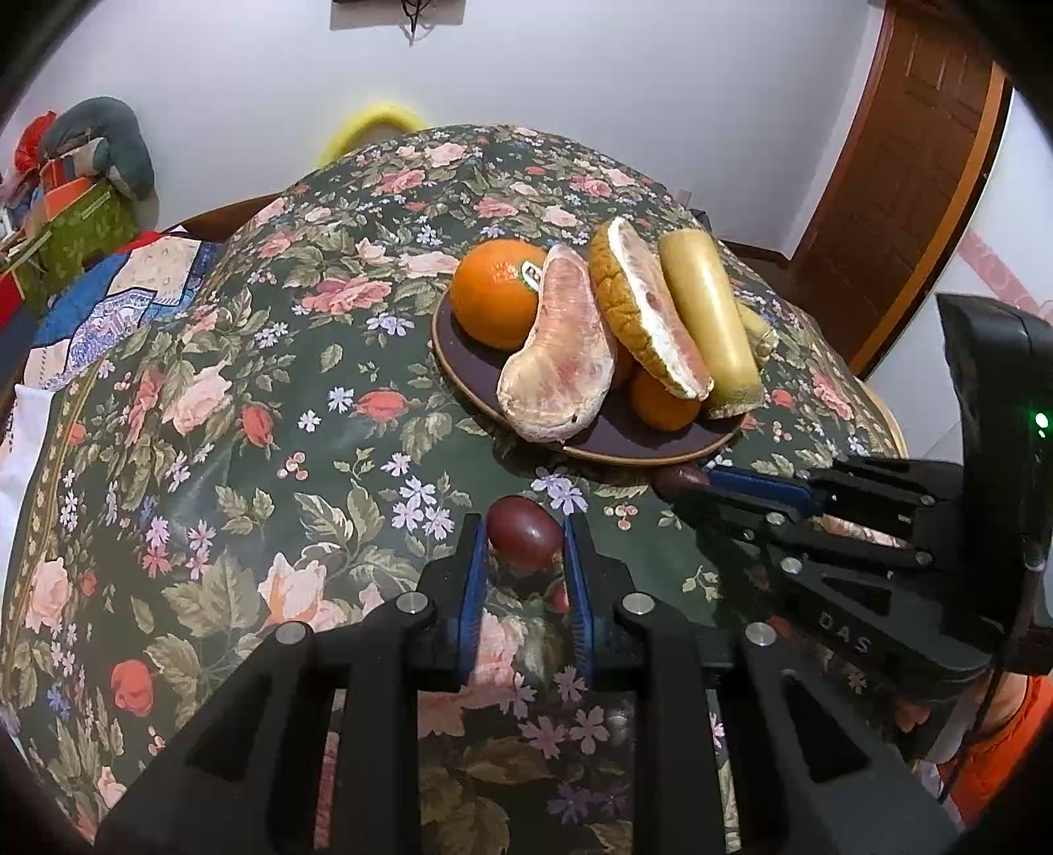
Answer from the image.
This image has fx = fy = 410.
### Nudging the floral cloth seen at (263, 427) so it sits further from the image's vertical centre line means moving it which way, right or left?
Left

### Does the left side of the frame lie nearer to the floral cloth seen at (263, 427) than the right side does?
Yes

